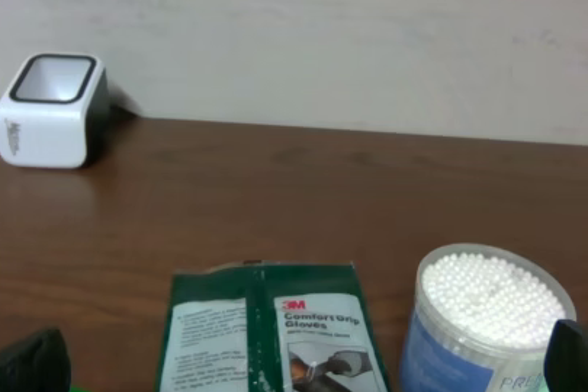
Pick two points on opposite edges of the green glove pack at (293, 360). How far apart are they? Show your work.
Physical size ≈ 13.4 cm
Edges: (160, 360), (381, 360)
Apparent size = 381 - 160 = 221 px
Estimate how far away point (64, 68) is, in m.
0.500
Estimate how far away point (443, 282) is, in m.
0.252
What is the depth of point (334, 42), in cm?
57.2
